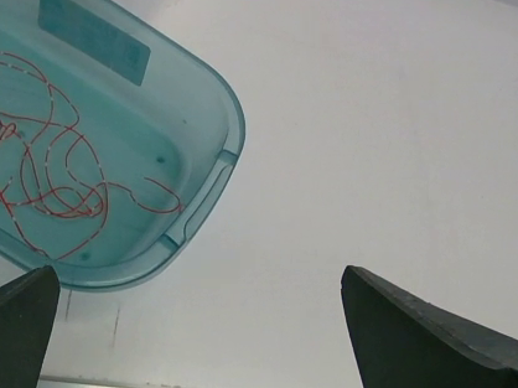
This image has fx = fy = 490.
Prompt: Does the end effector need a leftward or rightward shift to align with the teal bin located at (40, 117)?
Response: To line up with the teal bin, the gripper must shift left.

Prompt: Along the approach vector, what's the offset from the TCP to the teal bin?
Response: The forward offset of the teal bin from the gripper's fingertips along the gripper's pointing direction is 290 mm.

